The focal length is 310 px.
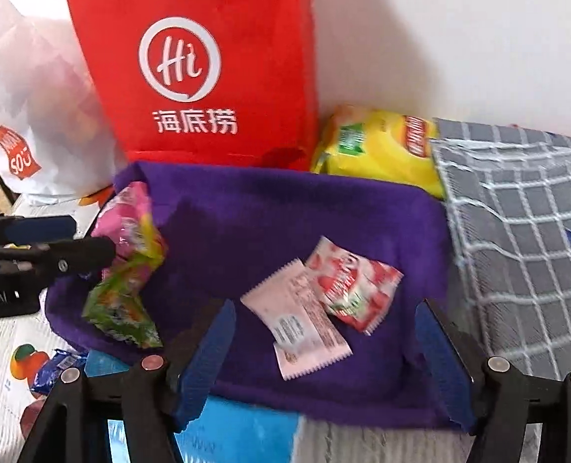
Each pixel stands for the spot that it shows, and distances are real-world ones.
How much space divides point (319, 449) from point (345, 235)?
184 mm

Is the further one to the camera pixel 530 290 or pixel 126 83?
pixel 126 83

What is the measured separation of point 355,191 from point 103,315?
0.242 metres

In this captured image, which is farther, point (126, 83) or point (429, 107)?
point (429, 107)

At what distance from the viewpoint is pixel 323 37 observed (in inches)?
11.39

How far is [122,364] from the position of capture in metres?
0.172

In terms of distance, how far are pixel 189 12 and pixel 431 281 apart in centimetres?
28.4

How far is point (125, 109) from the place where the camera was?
27.7 cm

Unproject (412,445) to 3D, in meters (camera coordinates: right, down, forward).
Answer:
(0.085, 0.157, 0.167)

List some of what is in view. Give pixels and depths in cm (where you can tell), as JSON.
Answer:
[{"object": "pale pink packet", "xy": [299, 326], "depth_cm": 21.2}, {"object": "purple cloth", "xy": [269, 208], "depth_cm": 30.6}, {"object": "red strawberry packet", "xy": [354, 287], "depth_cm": 22.8}, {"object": "blue box", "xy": [230, 454], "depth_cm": 13.1}, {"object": "white plastic bag", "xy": [22, 108]}, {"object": "yellow snack bag", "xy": [379, 147], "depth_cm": 29.7}]

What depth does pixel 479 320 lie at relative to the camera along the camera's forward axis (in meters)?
0.178

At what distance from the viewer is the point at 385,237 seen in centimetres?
26.6

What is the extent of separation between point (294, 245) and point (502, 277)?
0.588ft

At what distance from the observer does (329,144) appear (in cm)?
30.5

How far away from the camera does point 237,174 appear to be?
0.307m

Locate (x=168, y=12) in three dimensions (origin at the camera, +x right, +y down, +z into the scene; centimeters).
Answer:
(-10.1, -17.2, 18.6)

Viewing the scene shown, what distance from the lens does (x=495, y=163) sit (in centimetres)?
26.4

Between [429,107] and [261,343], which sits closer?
[261,343]
